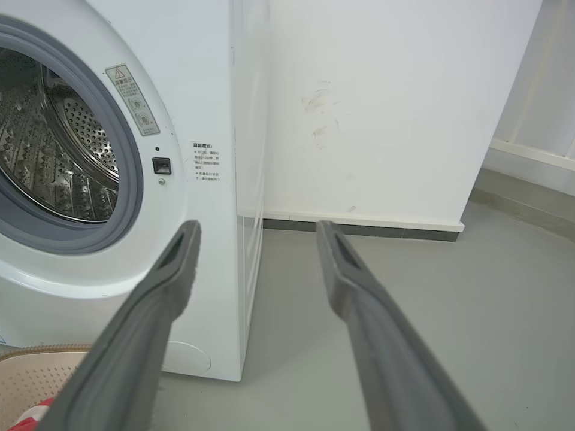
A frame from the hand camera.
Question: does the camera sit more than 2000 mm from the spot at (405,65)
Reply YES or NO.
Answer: NO

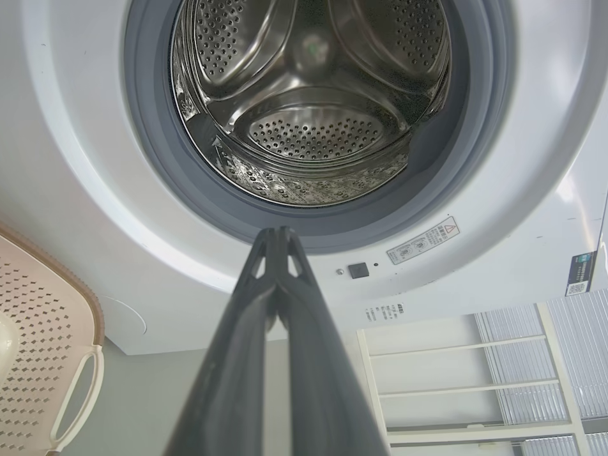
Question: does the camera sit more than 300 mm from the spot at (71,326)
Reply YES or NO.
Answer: YES

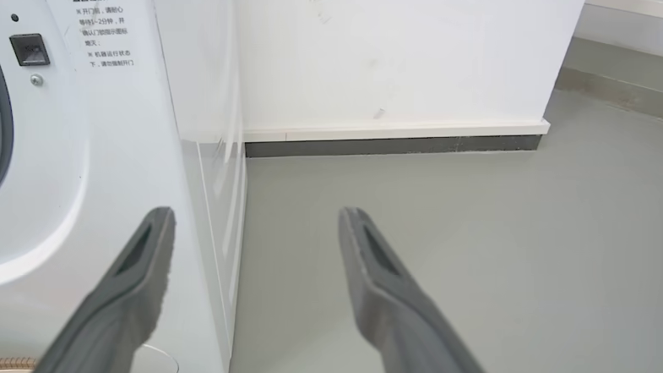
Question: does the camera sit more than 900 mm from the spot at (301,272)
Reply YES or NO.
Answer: NO

